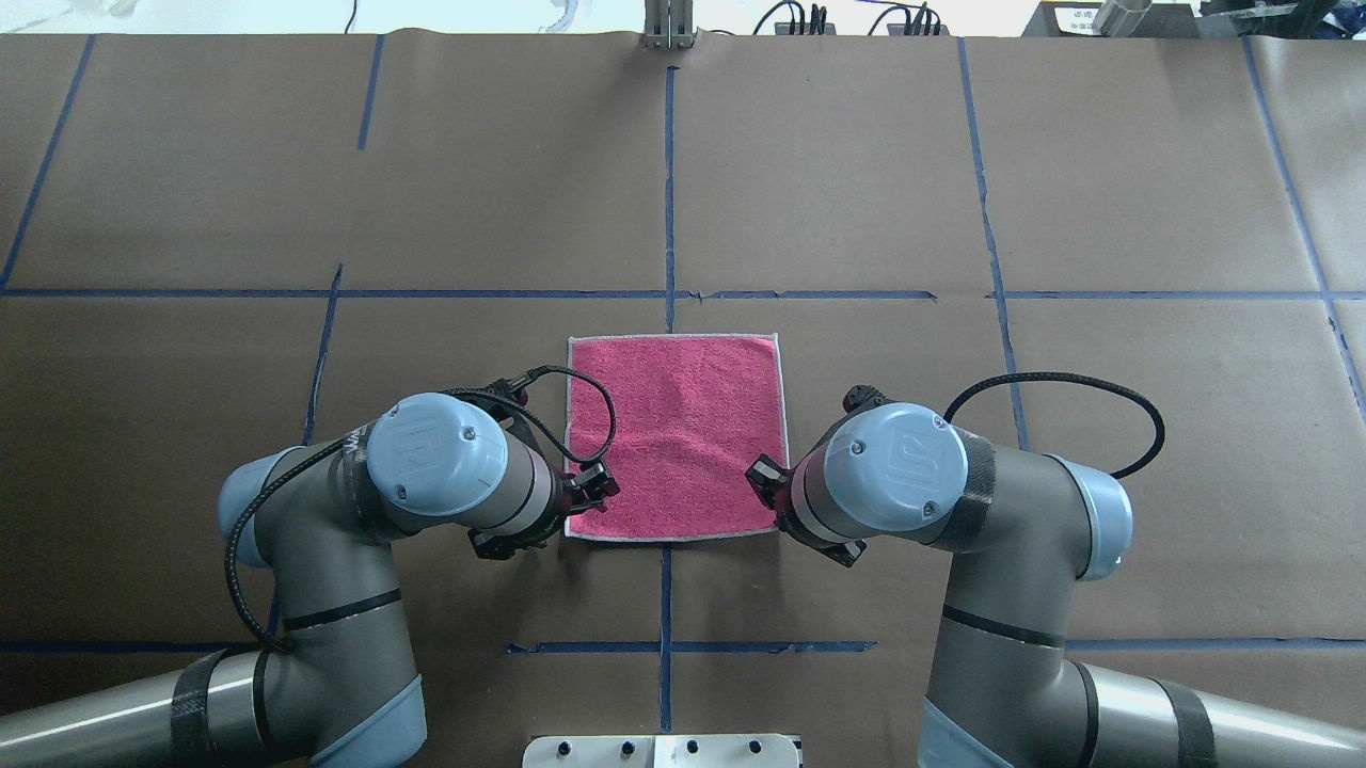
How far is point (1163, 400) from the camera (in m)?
0.848
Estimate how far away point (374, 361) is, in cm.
86.0
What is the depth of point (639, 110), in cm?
99.4
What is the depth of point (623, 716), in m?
0.735
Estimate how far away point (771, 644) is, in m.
0.760
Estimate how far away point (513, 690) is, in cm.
74.0
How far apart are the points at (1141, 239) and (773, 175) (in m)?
0.467
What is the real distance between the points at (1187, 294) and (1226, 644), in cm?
40.1
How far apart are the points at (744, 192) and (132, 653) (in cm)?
83.6
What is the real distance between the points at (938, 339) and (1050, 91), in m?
0.419
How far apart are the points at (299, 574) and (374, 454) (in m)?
0.098
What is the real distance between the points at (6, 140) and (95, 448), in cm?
47.8
